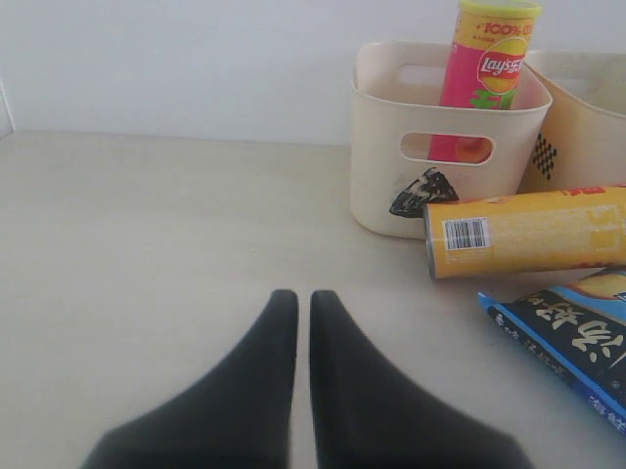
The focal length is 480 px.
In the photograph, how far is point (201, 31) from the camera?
619mm

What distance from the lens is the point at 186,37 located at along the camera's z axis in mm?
625

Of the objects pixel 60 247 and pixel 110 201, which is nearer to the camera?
pixel 60 247

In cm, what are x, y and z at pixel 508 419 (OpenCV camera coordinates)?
(12.6, 13.2, 31.0)

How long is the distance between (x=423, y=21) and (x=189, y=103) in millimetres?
327

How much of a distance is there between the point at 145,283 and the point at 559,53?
0.538 meters

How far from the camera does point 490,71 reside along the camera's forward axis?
0.429 m

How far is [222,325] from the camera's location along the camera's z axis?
378 mm

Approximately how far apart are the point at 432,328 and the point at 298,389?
30.0 centimetres

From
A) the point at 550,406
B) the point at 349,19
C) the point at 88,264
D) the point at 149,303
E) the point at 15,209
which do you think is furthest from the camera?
the point at 349,19

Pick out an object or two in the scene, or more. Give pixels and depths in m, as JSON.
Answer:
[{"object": "yellow tube", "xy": [523, 234], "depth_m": 0.354}]

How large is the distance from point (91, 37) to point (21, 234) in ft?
0.949

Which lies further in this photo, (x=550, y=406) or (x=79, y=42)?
(x=79, y=42)

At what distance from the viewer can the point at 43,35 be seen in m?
0.634

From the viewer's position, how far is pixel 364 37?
0.614 meters

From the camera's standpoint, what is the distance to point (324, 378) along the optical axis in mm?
75

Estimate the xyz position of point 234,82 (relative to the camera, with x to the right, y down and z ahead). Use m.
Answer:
(-0.104, -0.176, 0.652)

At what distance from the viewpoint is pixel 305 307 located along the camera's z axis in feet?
0.336
